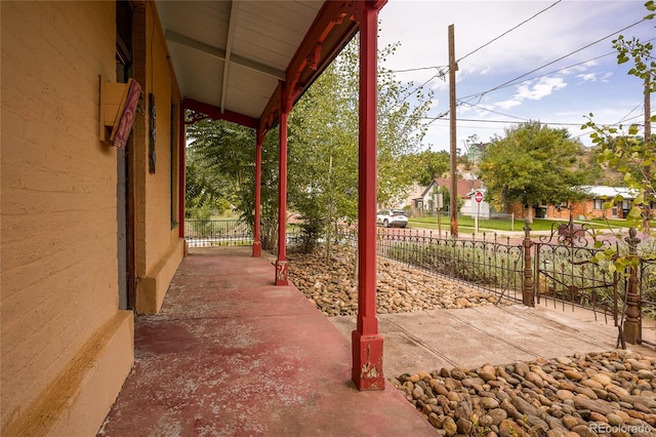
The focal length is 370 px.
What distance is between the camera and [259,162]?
314 inches

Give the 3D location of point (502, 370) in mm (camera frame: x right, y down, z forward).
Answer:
(1435, 1250, 3002)

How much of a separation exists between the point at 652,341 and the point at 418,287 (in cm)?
305

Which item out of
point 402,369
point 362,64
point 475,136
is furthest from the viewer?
point 475,136

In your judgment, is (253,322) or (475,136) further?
(475,136)

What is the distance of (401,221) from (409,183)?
17.1m

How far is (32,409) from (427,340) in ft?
10.8

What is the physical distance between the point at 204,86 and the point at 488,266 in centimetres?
605

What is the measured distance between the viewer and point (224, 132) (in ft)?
30.2

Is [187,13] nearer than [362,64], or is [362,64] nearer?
[362,64]

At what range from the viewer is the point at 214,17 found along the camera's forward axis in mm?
4066

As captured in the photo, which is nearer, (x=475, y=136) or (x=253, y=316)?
(x=253, y=316)

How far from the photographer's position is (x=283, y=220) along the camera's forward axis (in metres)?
5.65

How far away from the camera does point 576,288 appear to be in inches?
211

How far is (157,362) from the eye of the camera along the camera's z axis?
107 inches

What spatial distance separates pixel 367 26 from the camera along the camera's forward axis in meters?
2.42

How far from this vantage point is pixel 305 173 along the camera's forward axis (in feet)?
27.5

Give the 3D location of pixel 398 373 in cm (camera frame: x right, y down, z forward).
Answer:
(57, 126, 298)

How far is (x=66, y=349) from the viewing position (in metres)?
1.64

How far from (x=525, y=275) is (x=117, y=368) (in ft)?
16.5

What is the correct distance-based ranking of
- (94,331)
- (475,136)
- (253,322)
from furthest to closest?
1. (475,136)
2. (253,322)
3. (94,331)

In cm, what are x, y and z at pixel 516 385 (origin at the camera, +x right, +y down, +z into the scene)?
(147, 130, 286)

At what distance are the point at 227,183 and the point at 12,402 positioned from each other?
8.99 meters
